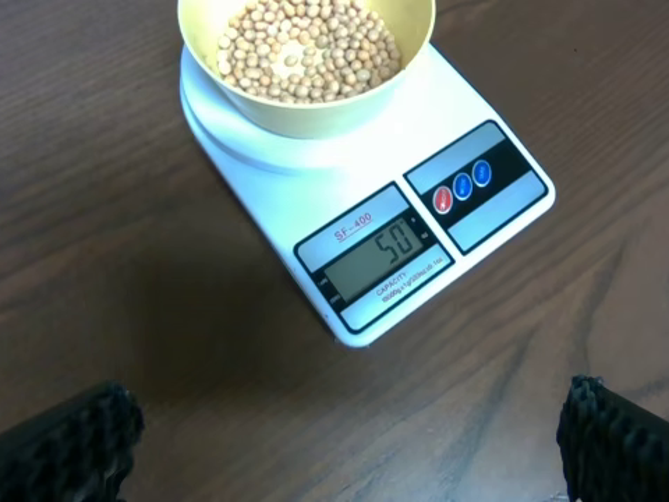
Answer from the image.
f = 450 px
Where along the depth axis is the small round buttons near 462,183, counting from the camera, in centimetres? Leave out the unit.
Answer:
25.0
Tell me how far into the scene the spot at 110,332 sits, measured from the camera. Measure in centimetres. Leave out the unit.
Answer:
24.0
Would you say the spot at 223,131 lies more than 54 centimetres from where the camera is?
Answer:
Nope.
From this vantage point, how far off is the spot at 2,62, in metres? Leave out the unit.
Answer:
0.300
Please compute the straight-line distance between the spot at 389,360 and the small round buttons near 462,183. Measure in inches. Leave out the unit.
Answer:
4.1
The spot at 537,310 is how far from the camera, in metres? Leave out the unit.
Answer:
0.244
